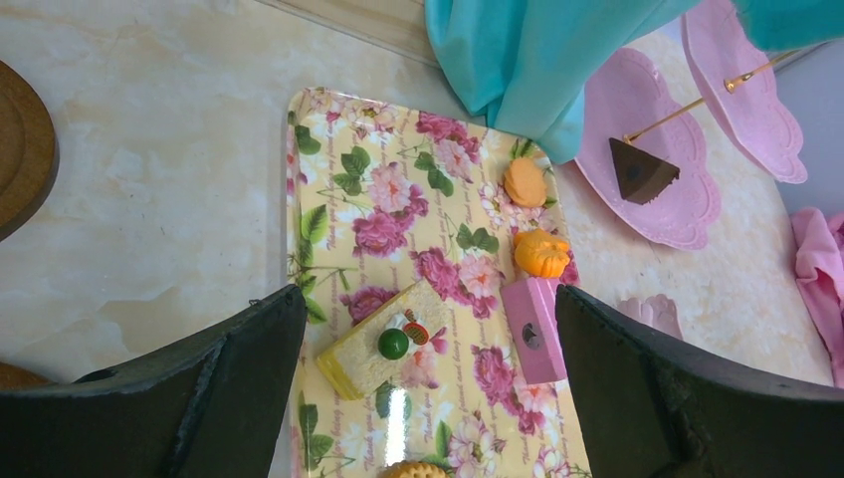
- If this photo were flipped upside down, would the pink cake appear below the brown snack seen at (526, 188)?
A. yes
B. no
- B
- With respect to the pink cake, does a rightward slide of the gripper in the camera image move it toward it or away from it?
A. away from it
B. toward it
- B
